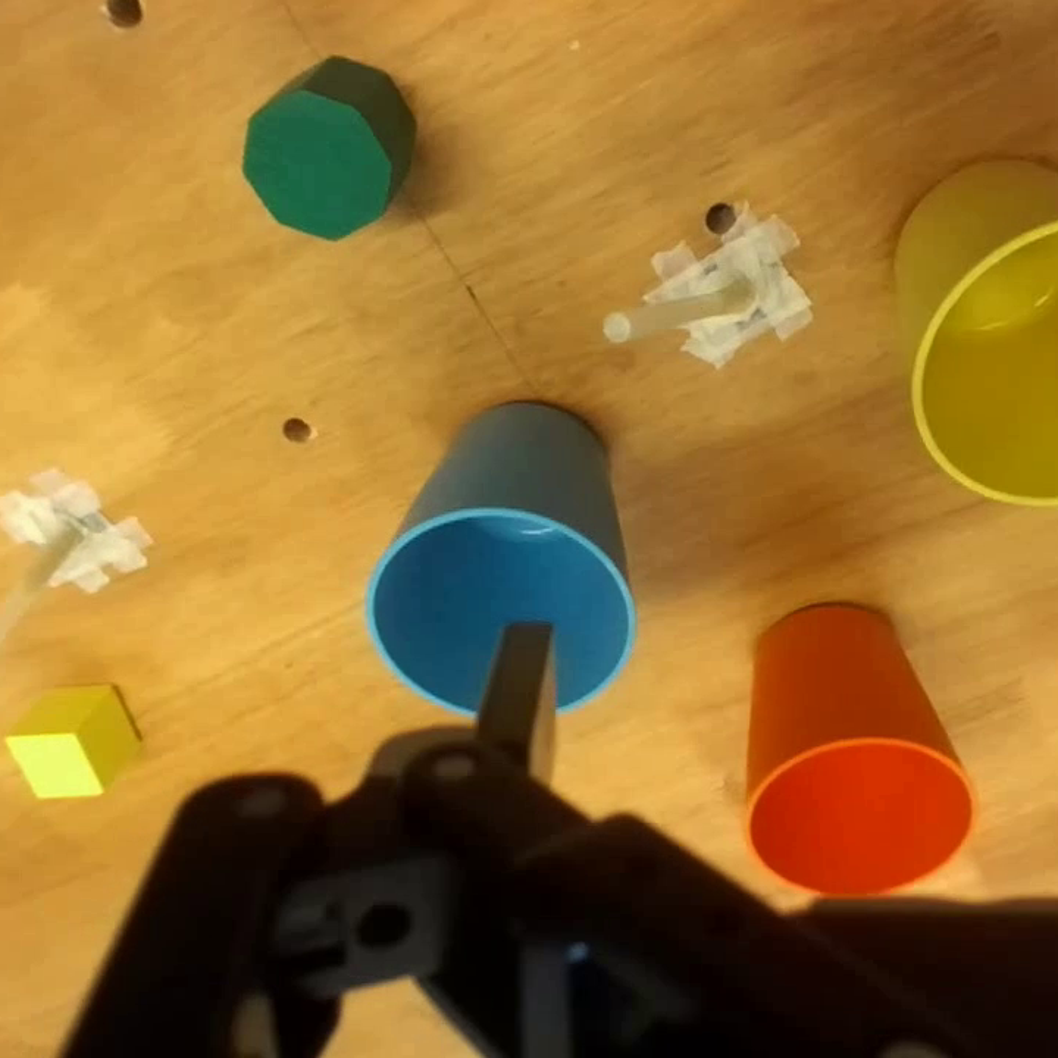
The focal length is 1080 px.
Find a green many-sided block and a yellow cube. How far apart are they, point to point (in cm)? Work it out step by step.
Green many-sided block: pixel (334, 130), depth ≈ 27.6 cm
Yellow cube: pixel (74, 739), depth ≈ 41.7 cm
Difference across the image ≈ 23.0 cm
Depth difference = 41.7 - 27.6 = 14.1 cm
Total distance = sqrt(difference across the image^2 + depth difference^2) = sqrt(23.0^2 + 14.1^2) = 27.0 cm
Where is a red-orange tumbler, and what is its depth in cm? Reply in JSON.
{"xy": [857, 828], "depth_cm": 38.4}
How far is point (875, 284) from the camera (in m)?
0.338
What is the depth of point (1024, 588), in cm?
40.4
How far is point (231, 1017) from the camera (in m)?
0.081
